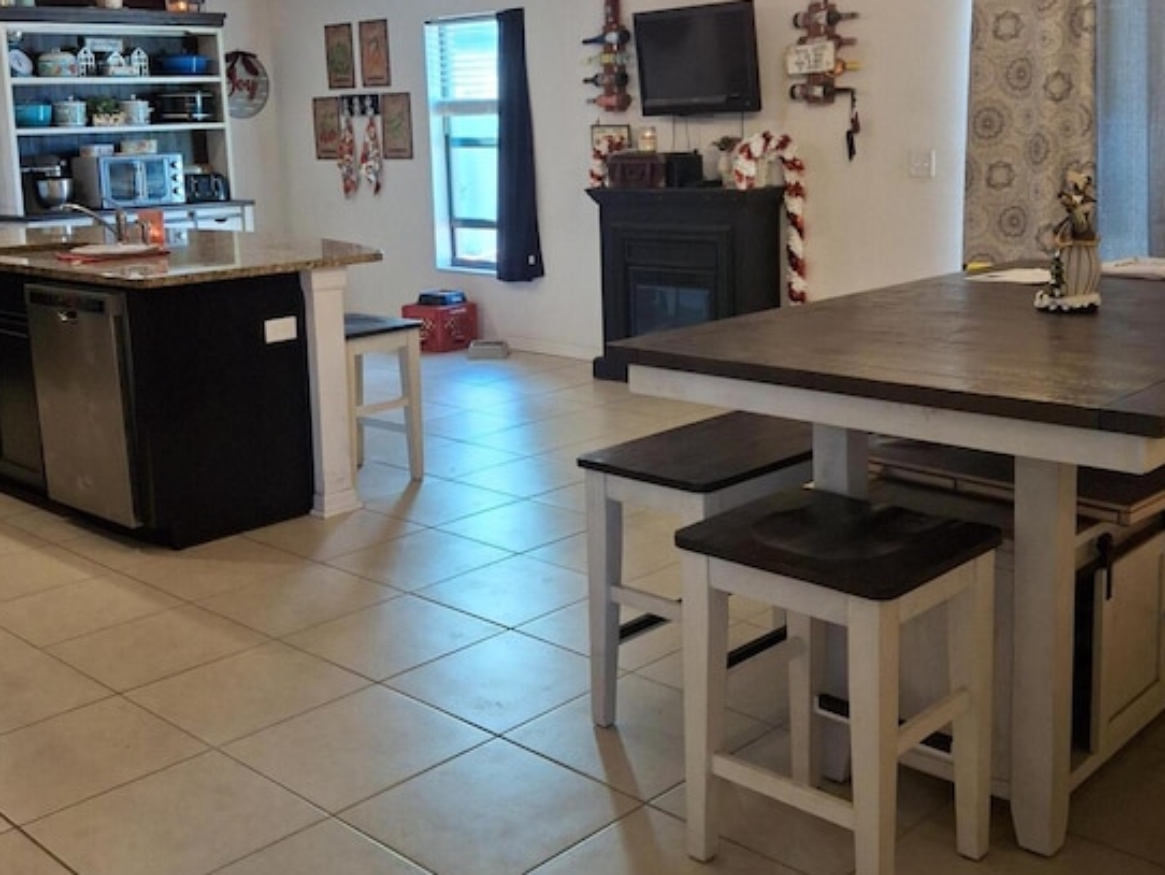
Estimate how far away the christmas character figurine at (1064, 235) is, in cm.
290.6
